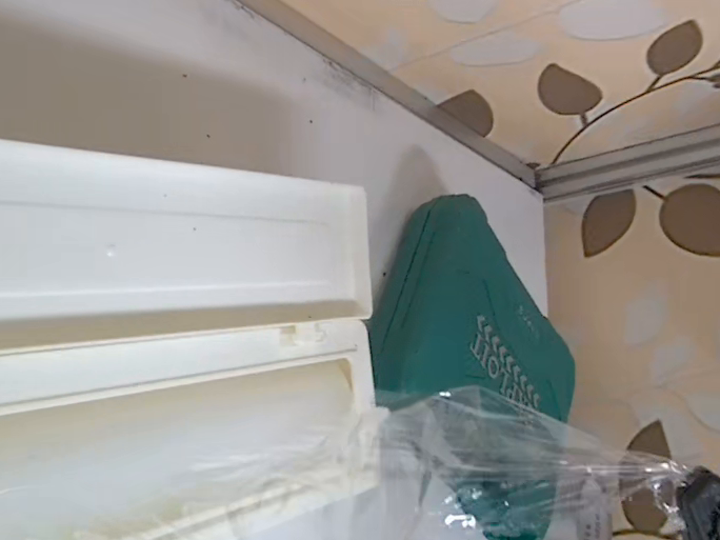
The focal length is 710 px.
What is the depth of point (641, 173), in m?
0.80
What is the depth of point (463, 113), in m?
0.72
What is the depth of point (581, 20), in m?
0.57
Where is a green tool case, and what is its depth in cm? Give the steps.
Pixel: (460, 328)
Edge pixels: (469, 386), (484, 214)
Size in pixels = sqrt((484 - 469)^2 + (386 - 214)^2) = 173 px
Physical size: about 13.6 cm
Depth = focal length * physical size / size in pixels = 710 * 13.6 / 173 = 55.8 cm
